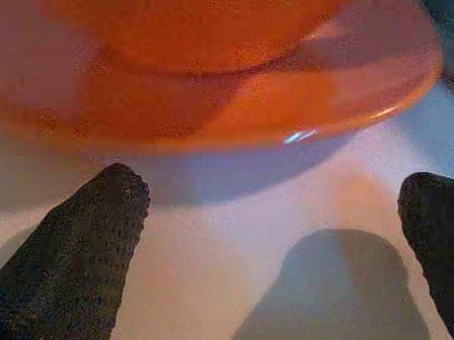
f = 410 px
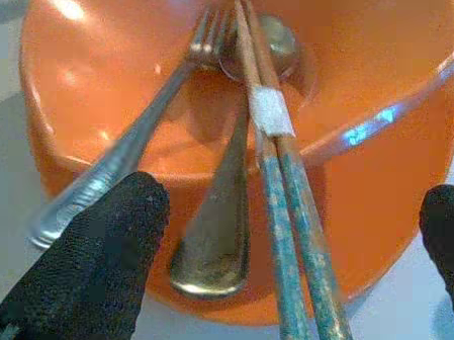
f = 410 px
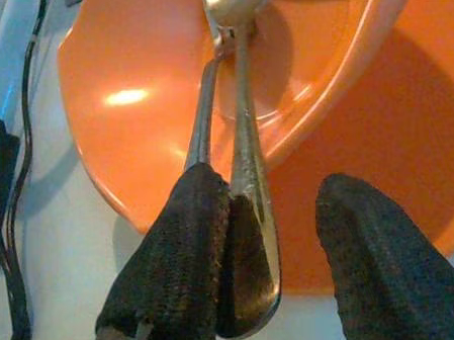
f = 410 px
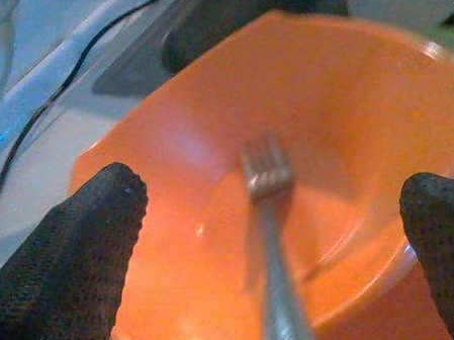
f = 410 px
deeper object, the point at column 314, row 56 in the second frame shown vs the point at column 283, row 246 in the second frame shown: the point at column 314, row 56 in the second frame shown
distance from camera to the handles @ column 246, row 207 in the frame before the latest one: 0.095 meters
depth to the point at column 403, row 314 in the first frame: 0.096 meters
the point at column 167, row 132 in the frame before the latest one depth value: 0.195 meters
